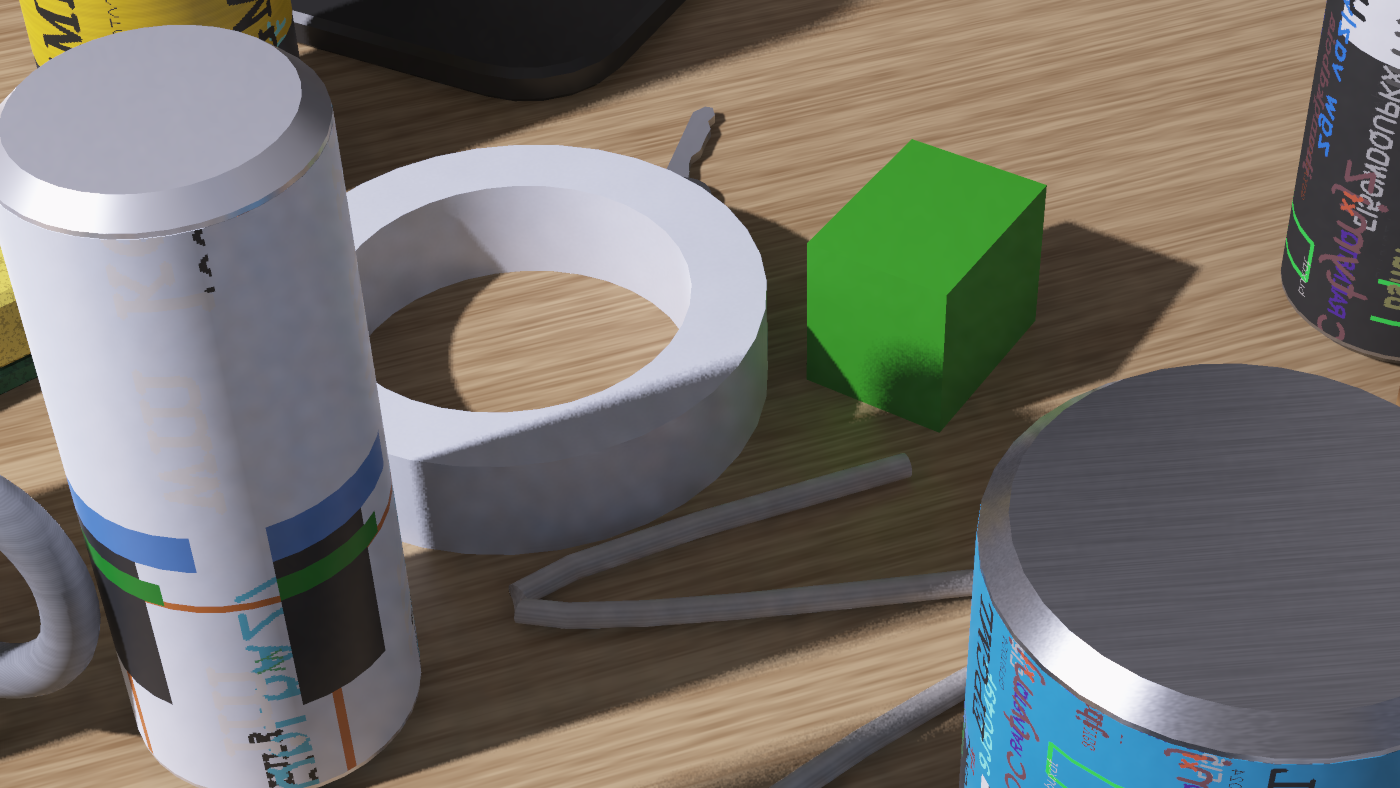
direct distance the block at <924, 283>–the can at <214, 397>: 17 centimeters
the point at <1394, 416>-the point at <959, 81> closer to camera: the point at <1394, 416>
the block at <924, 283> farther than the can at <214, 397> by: 11 centimeters
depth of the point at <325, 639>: 40 centimeters
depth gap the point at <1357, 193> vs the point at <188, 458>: 12 centimeters
